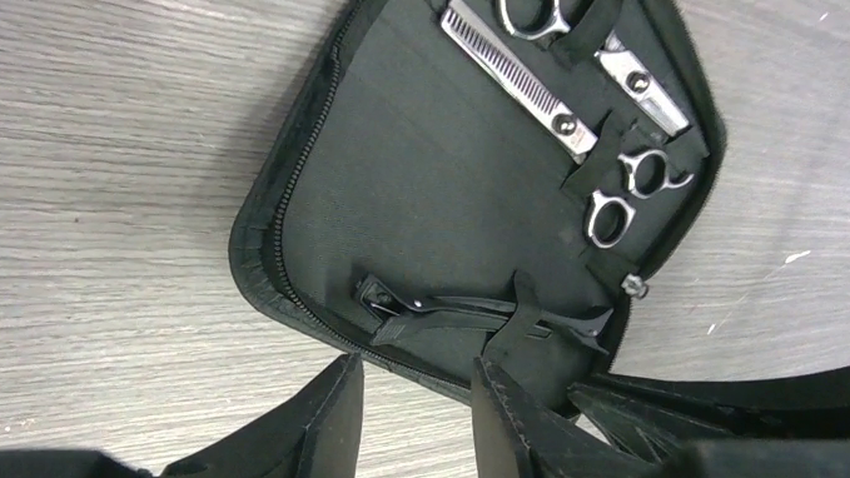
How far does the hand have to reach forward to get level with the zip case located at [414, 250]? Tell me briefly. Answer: 0.081 m in the pointing direction.
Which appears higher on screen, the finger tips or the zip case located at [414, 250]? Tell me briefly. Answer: The zip case located at [414, 250] is higher in the picture.
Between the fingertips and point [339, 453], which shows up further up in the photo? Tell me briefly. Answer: The fingertips are further up in the photo.
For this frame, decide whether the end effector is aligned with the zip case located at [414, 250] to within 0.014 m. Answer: no
